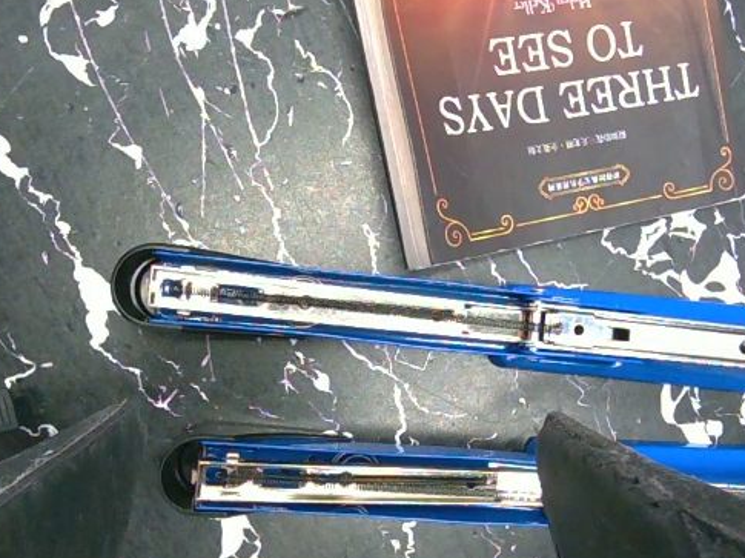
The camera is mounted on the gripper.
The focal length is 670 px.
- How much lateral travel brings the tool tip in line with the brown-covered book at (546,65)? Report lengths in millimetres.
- 76 mm right
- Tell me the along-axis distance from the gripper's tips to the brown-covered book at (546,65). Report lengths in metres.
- 0.15 m
